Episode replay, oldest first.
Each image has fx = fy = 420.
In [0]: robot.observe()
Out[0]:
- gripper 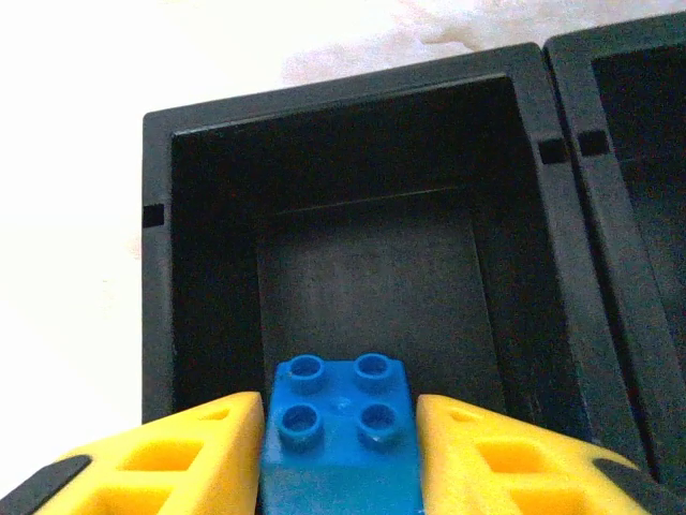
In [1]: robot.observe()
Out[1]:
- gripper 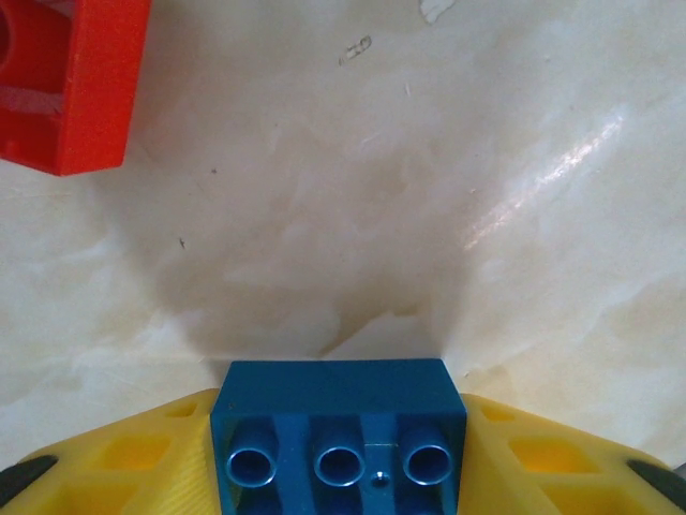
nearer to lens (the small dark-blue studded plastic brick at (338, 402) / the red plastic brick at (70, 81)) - the red plastic brick
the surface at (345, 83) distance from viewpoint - 0.078 m
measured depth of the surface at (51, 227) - 0.086 m
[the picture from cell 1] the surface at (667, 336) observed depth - 0.095 m
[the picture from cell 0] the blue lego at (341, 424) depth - 0.083 m
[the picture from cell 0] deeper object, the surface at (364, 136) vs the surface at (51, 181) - the surface at (51, 181)
